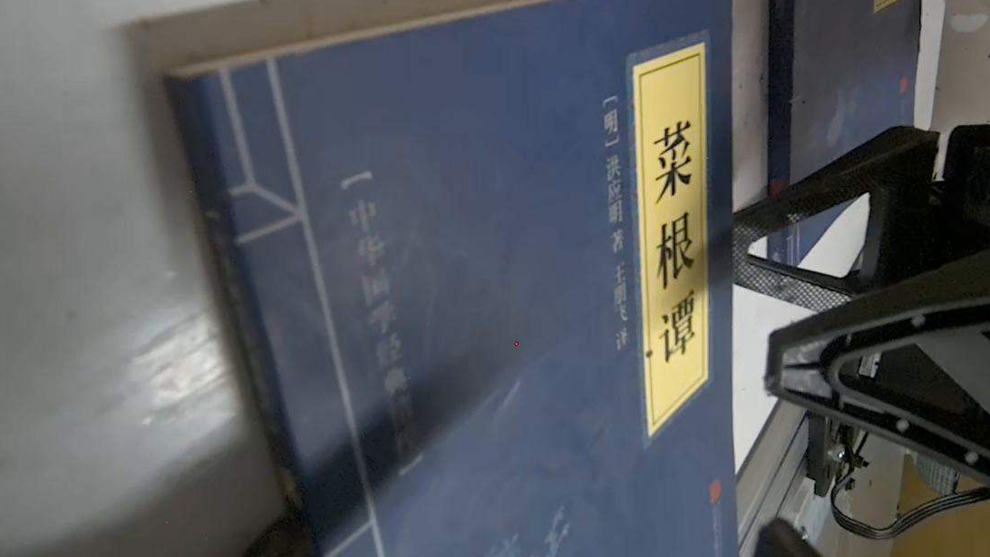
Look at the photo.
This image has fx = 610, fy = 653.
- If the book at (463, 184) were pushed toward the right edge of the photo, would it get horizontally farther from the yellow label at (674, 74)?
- No.
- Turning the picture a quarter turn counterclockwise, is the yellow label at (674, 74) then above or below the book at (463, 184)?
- Above.
